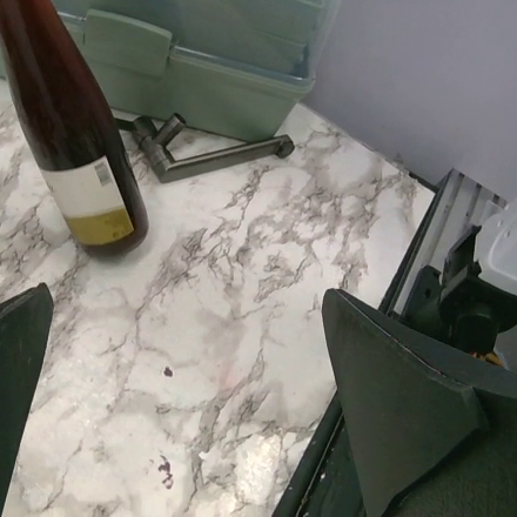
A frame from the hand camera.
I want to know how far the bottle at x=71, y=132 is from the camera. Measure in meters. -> 0.358
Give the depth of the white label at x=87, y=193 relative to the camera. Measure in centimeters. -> 38.9
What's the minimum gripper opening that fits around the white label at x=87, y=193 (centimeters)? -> 5.8
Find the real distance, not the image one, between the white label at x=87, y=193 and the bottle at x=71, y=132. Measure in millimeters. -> 54
